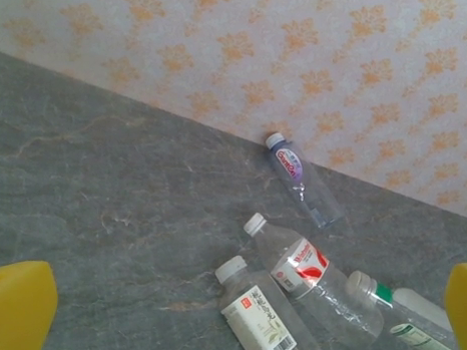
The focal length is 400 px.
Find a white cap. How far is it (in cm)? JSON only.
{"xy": [235, 264], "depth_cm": 49.3}
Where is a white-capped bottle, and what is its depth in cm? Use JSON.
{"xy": [271, 331], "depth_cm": 45.2}
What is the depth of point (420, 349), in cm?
57.4
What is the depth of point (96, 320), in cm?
42.1
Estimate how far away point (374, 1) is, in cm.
52.9
